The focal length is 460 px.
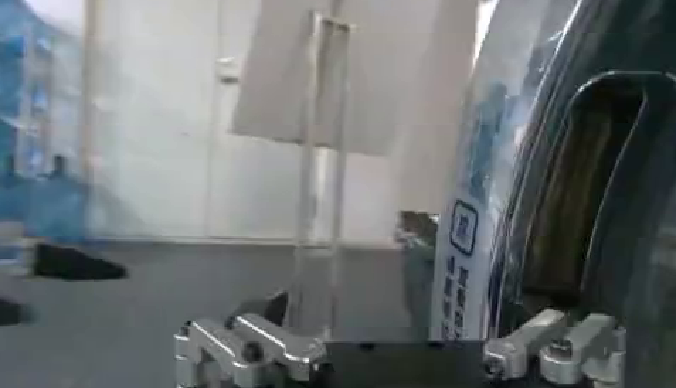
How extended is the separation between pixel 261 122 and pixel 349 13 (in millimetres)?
392

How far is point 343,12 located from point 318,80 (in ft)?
0.66

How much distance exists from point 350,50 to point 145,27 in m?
2.01

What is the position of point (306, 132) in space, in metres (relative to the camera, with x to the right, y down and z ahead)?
(-0.083, -0.169, 1.275)

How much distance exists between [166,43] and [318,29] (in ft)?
6.36

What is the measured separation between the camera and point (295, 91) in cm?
129.6

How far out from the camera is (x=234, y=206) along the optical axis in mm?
3020

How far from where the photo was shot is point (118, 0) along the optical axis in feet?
9.12

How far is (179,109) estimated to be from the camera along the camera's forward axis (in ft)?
9.55

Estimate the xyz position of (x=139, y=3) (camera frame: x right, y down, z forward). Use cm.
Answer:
(-118.0, -113.7, 280.4)

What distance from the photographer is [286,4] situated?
1219mm

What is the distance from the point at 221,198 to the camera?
300.1 cm

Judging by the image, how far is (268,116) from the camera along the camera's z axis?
128.8 centimetres

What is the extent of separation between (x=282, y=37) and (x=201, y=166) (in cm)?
187.8

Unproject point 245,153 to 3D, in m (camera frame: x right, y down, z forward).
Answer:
(-0.584, -0.259, 3.002)

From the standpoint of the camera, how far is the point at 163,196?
293.0 centimetres

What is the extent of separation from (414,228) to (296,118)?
531 mm

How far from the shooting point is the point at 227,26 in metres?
2.91
